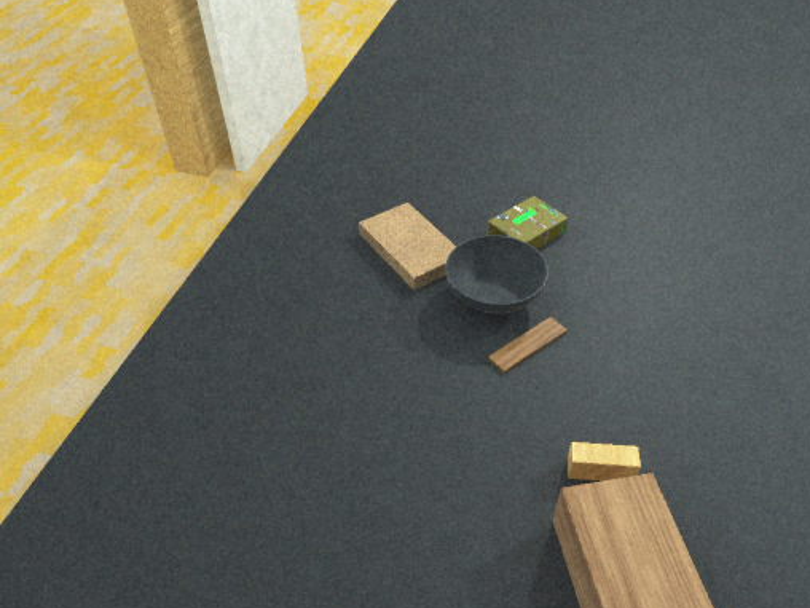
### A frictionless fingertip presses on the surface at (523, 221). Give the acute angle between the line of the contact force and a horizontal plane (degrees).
around 90°

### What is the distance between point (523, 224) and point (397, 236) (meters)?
around 0.17 meters

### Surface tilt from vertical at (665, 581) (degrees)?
around 90°

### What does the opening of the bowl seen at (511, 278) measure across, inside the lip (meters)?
around 0.12 meters

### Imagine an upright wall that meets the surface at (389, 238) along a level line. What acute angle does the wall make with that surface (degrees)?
around 89°

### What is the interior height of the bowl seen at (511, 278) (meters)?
around 0.04 meters

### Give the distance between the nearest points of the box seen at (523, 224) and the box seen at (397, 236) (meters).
around 0.06 meters

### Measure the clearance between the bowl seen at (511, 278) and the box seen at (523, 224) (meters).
around 0.03 meters

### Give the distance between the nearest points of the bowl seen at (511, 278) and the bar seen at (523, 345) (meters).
around 0.03 meters

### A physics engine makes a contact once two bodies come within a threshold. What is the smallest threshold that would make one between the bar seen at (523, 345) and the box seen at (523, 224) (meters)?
around 0.11 meters

